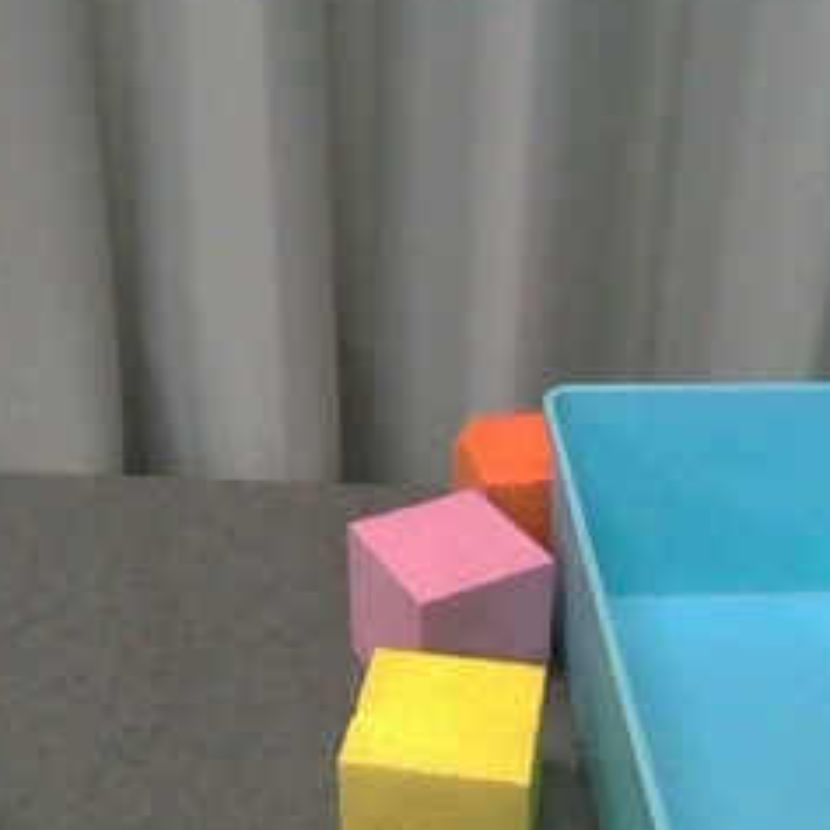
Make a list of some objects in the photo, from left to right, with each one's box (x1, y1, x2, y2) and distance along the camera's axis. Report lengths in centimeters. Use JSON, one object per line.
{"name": "pink cube", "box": [347, 490, 557, 665], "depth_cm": 51.5}
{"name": "orange cube", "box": [455, 410, 553, 550], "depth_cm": 59.7}

